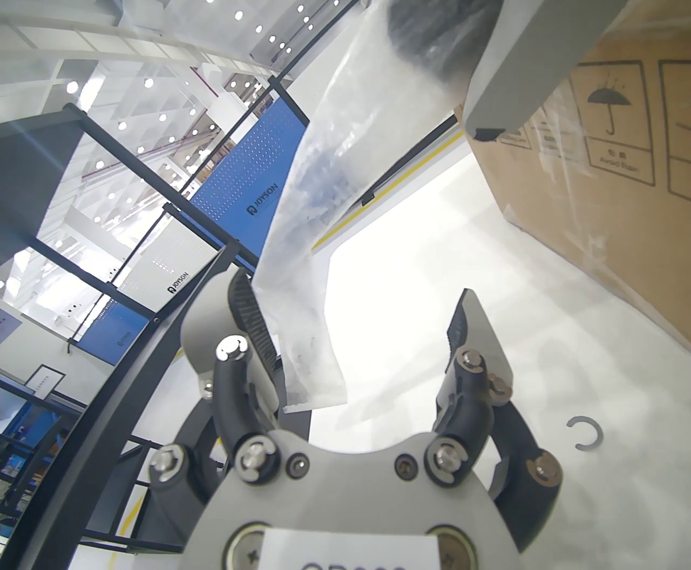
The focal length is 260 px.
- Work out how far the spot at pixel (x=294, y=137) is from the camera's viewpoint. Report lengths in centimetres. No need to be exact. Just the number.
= 205
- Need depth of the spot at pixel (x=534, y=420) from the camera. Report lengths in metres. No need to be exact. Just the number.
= 0.16
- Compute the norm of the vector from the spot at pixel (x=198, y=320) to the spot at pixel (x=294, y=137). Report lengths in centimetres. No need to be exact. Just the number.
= 233
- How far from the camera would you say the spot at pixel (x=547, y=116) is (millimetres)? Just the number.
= 118
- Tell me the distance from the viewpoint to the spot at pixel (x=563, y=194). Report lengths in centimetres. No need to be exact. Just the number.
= 15
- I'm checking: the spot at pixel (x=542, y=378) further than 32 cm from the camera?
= no
